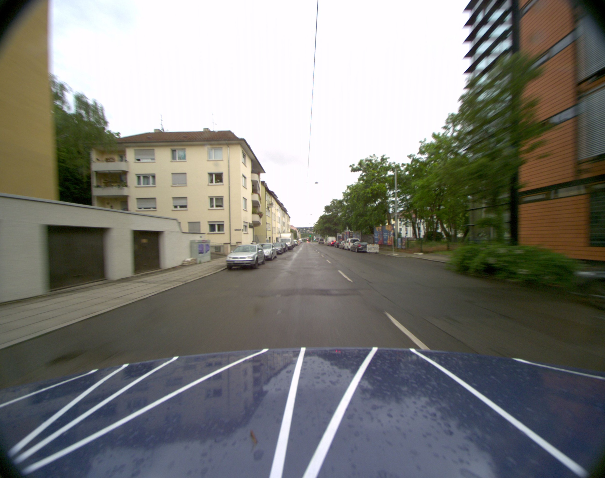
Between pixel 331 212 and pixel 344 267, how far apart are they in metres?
59.9

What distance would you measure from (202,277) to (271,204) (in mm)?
34209

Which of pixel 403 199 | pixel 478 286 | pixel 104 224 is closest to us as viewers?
pixel 104 224

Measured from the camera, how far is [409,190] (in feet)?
114

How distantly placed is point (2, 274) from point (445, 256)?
24.3 m

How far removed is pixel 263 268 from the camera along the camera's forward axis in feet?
43.6

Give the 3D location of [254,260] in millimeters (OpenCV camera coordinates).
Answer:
(-2829, 1085, 12088)

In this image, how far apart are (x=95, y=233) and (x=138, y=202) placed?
21.9m

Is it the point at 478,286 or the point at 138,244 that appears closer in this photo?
the point at 478,286

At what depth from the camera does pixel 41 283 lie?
613cm

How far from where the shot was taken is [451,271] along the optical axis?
34.0ft

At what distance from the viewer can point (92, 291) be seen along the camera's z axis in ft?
24.3

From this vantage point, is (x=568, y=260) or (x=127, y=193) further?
(x=127, y=193)

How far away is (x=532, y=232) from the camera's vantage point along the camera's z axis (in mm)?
10644

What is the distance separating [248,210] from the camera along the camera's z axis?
2840 centimetres

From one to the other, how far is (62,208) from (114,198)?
85.5 feet

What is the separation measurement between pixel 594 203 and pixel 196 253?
19.4 meters

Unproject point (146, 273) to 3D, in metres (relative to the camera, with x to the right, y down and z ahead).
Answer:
(-7.73, 1.58, 10.47)

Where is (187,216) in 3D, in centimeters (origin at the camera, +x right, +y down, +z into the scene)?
(-1399, -304, 2550)

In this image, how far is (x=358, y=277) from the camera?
11.2 meters

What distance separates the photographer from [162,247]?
1144 cm

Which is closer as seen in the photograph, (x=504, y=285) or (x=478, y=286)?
(x=504, y=285)

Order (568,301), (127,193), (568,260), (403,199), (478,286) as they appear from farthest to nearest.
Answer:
1. (403,199)
2. (127,193)
3. (568,260)
4. (478,286)
5. (568,301)
